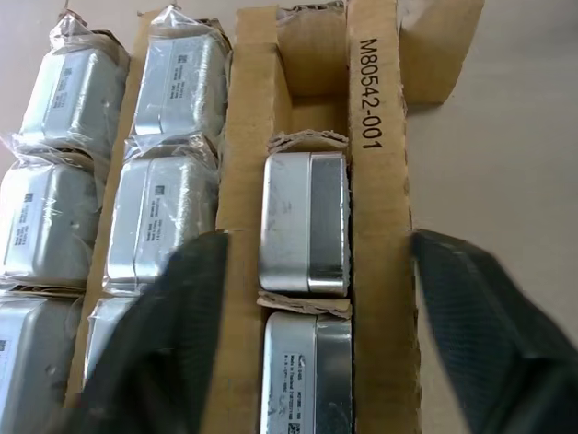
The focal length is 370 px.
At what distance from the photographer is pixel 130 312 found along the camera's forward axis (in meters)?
0.07

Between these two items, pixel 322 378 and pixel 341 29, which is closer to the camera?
pixel 322 378

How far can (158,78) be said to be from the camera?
4.87 inches

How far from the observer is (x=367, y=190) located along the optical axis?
114mm

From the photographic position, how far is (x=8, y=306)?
111 mm

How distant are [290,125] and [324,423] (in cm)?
10.8

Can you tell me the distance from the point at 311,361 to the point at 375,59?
0.330 feet

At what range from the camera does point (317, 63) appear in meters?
0.14

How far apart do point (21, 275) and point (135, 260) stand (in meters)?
0.04

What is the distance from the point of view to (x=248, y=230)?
114 millimetres

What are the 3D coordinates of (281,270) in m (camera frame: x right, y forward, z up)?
(-0.002, 0.097, -0.014)

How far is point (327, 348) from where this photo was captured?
0.304ft

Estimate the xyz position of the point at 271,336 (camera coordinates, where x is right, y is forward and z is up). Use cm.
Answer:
(-0.5, 9.6, -3.2)

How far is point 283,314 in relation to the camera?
9.9 centimetres

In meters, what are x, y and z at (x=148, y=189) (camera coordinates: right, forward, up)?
(-0.043, 0.112, 0.008)

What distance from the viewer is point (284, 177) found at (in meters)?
0.10

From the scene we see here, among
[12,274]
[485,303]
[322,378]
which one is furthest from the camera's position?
[12,274]

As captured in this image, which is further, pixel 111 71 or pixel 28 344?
pixel 111 71

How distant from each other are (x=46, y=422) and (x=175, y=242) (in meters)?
0.07

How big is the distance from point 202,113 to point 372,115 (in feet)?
0.18

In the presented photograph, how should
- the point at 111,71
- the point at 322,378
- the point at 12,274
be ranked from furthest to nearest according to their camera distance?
the point at 111,71, the point at 12,274, the point at 322,378

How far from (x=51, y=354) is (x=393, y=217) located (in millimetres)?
112

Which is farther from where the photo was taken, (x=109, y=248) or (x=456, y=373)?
(x=109, y=248)
